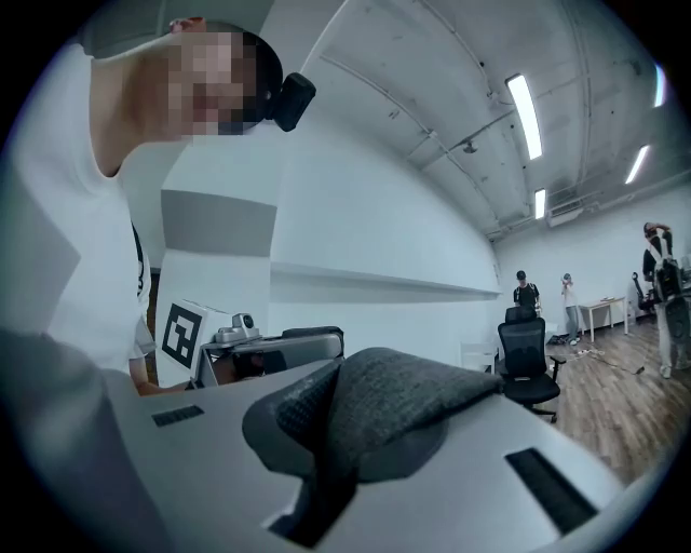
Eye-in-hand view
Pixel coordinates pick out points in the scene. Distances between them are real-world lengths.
Between point [437, 228] and point [474, 164], the distance is 6 feet.
The distance between the lens and point [491, 216] is 10 feet.
The distance from the camera to point [422, 245] is 5 feet.
The range from the camera to point [457, 213] is 8 feet.
